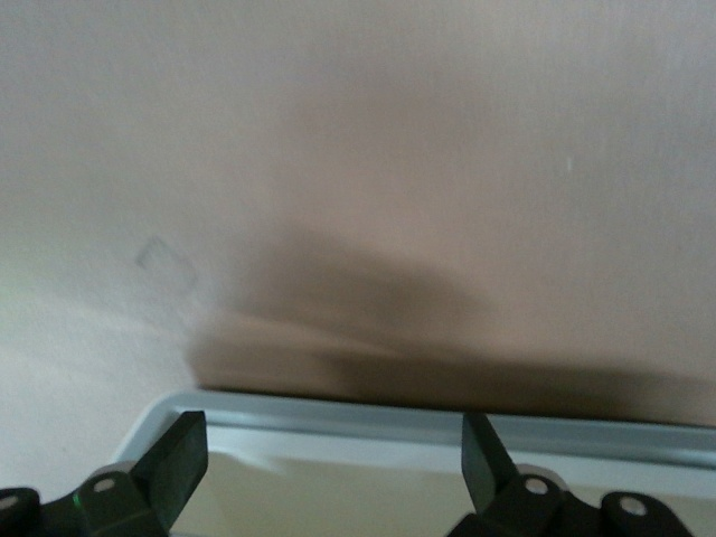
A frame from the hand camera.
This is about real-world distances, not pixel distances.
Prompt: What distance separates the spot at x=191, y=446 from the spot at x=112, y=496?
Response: 3.7 cm

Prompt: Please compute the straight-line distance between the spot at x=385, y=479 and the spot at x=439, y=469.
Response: 4.5 cm

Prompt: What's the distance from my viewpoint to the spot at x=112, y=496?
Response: 10.2 cm

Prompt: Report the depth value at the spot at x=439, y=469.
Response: 18.1 cm

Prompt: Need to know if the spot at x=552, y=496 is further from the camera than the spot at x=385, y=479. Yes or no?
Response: No

